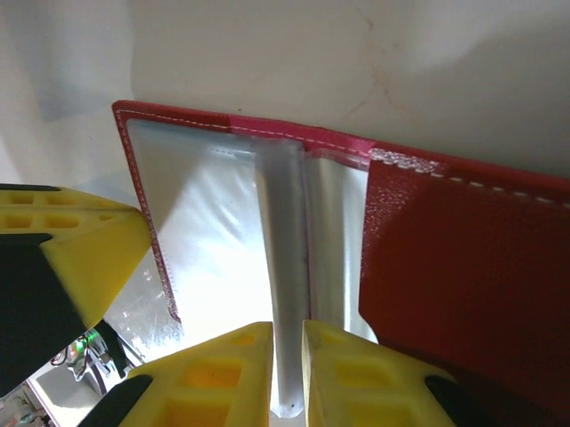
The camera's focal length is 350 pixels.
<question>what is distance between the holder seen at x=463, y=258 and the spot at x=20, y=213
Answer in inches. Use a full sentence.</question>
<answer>In the real scene, the holder seen at x=463, y=258 and the spot at x=20, y=213 are separated by 5.1 in, point to point.</answer>
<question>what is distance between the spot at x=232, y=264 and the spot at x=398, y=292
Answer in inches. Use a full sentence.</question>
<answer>In the real scene, the spot at x=232, y=264 and the spot at x=398, y=292 are separated by 1.9 in, point to point.</answer>
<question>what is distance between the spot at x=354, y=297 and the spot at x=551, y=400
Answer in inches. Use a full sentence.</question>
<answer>In the real scene, the spot at x=354, y=297 and the spot at x=551, y=400 are separated by 1.6 in, point to point.</answer>
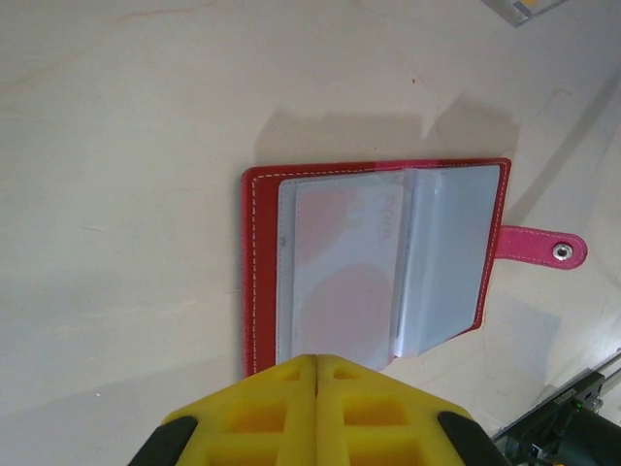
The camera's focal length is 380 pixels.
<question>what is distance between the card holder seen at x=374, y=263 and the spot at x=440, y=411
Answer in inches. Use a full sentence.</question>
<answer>In the real scene, the card holder seen at x=374, y=263 and the spot at x=440, y=411 are separated by 3.9 in, point to point.</answer>
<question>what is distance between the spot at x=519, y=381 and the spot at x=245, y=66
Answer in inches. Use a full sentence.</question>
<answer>In the real scene, the spot at x=519, y=381 and the spot at x=245, y=66 are separated by 12.9 in, point to point.</answer>
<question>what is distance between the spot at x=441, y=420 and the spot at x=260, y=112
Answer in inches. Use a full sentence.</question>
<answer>In the real scene, the spot at x=441, y=420 and the spot at x=260, y=112 are separated by 4.0 in, point to point.</answer>
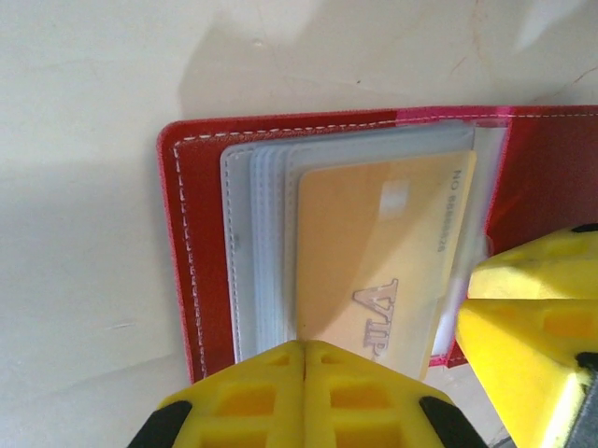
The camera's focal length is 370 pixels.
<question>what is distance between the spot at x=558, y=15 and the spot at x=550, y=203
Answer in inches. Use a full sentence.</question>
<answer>In the real scene, the spot at x=558, y=15 and the spot at x=550, y=203 are separated by 2.3 in, point to point.</answer>
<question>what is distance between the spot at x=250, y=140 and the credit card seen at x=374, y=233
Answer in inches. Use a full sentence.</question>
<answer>In the real scene, the spot at x=250, y=140 and the credit card seen at x=374, y=233 are separated by 1.4 in, point to point.</answer>
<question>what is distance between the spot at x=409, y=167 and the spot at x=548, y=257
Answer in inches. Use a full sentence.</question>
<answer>In the real scene, the spot at x=409, y=167 and the spot at x=548, y=257 are separated by 2.5 in, point to point.</answer>
